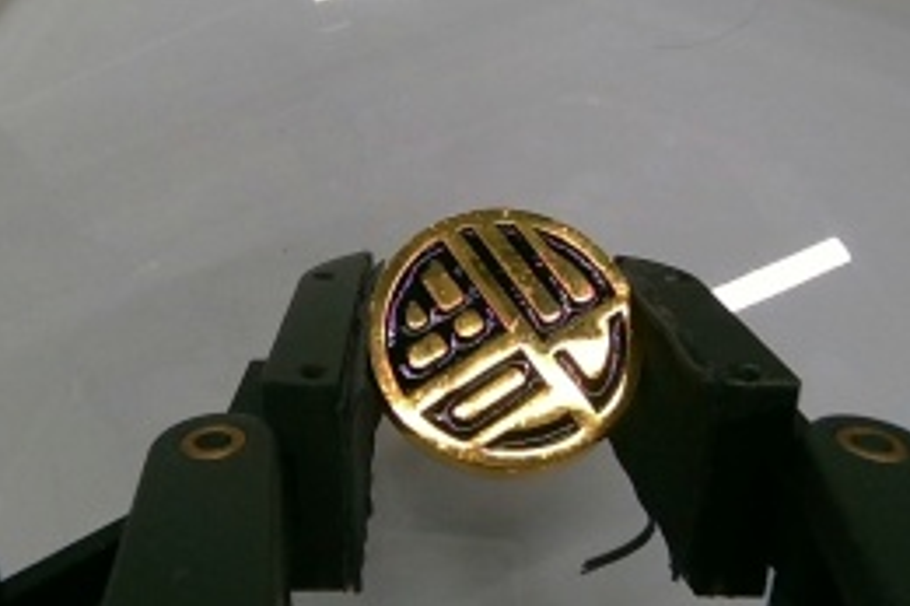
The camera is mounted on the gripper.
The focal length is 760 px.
Tell me how wide the round gold knob is. Answer in centimetres. Leave out the unit.
3
Give me the depth of the round gold knob. Answer in centimetres. Leave out the unit.
9
